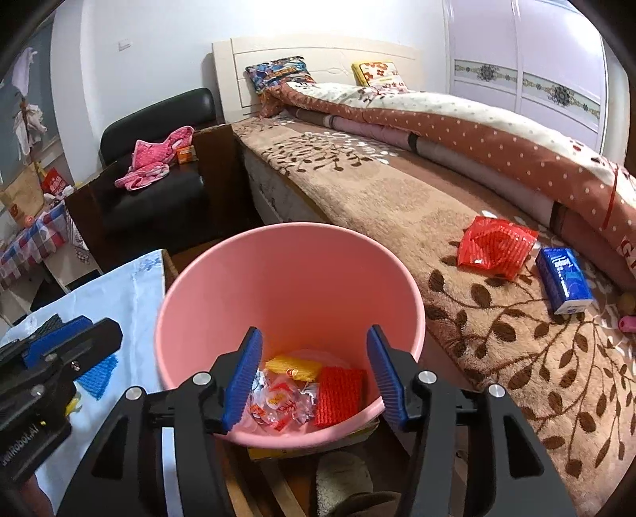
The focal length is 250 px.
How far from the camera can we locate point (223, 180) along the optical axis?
1.004 metres

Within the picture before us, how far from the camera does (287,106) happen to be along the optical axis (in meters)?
1.082

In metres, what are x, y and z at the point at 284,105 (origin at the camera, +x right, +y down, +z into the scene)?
(-0.173, -0.881, 1.094)

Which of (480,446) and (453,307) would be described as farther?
(453,307)

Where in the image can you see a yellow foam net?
(291,367)

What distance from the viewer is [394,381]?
0.253 feet

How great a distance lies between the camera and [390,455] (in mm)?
436

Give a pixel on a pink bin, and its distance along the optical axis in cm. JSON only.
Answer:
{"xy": [286, 278], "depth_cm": 29.0}

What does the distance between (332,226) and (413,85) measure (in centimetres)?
233.2

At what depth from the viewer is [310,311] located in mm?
315

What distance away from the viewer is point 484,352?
172mm

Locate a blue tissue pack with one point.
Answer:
[562,280]

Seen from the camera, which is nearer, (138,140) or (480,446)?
(480,446)

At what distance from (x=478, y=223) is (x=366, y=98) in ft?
1.808

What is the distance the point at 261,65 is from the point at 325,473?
188.7 cm

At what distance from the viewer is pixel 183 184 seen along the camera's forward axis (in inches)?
36.80

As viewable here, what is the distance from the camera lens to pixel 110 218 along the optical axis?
82.7 cm

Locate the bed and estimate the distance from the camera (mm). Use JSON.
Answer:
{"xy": [398, 207], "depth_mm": 320}

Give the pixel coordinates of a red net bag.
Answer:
[494,244]

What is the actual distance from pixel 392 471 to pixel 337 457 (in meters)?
0.139

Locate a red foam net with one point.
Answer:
(341, 395)

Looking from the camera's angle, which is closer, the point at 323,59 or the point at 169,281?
the point at 169,281

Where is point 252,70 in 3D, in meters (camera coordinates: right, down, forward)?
(-0.394, -1.230, 1.098)
